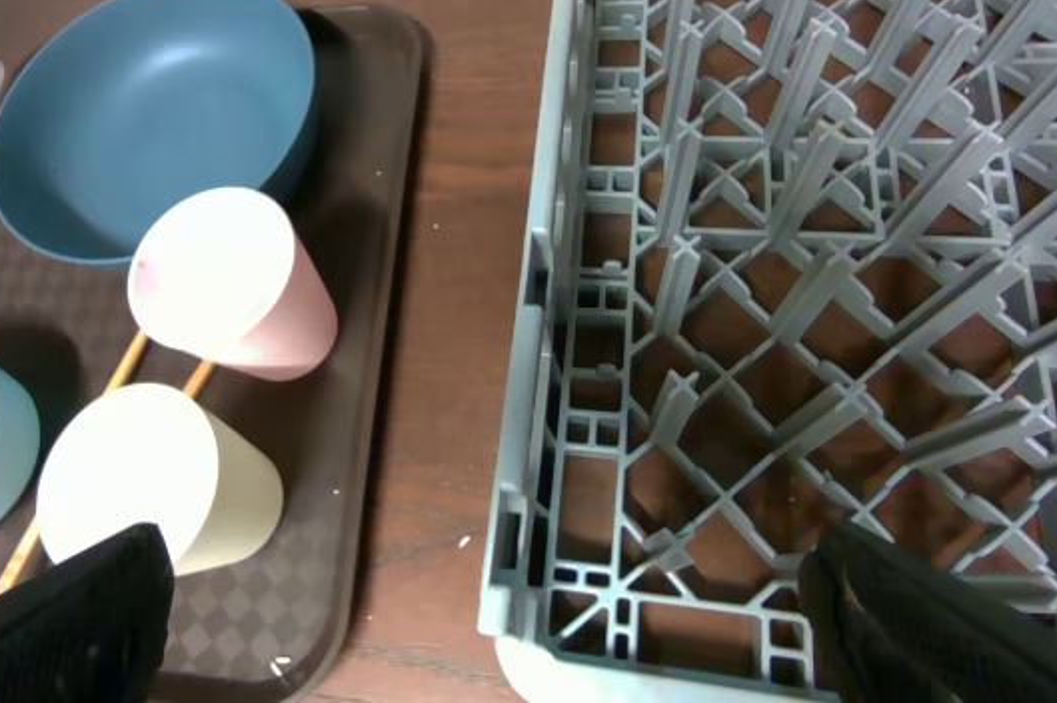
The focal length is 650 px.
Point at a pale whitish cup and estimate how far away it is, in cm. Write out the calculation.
Pixel: (152, 464)
Edges: (45, 467), (283, 490)
Apparent size = √((283 − 45)² + (490 − 467)²) = 239 px
Actual size ≈ 10.0 cm
Depth = focal length × actual size ÷ apparent size = 650 × 10.0 ÷ 239 = 27.2 cm
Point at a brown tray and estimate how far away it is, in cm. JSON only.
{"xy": [40, 310], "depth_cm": 38.8}
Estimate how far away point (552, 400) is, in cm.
30.3
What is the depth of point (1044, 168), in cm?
30.5
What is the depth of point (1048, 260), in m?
0.289
